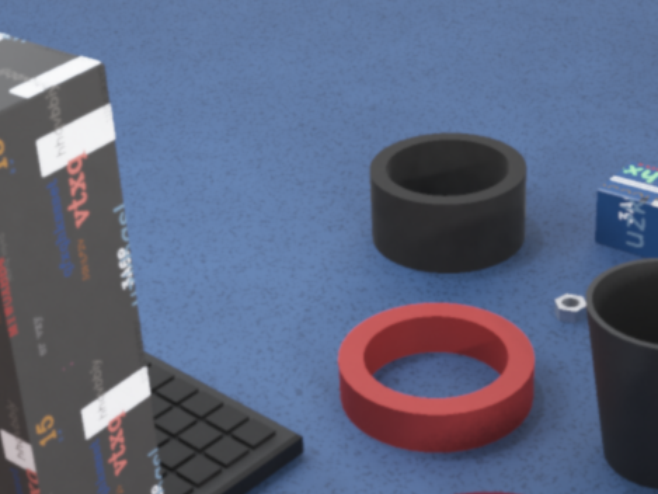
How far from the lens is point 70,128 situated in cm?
41.8

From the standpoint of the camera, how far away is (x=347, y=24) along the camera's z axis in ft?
4.06

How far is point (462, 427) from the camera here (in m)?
0.72

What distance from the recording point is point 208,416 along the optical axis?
2.437 feet

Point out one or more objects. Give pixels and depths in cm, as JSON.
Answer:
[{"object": "nut", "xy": [570, 309], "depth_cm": 82.3}]

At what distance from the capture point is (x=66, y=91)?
16.23 inches

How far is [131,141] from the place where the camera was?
3.485 ft

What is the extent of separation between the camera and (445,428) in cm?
72.4

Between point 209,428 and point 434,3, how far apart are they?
2.096 ft

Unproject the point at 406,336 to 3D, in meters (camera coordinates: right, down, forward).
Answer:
(0.043, 0.049, 0.800)

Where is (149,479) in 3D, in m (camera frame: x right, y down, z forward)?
(-0.062, 0.080, 0.495)

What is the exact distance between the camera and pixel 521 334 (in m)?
0.78
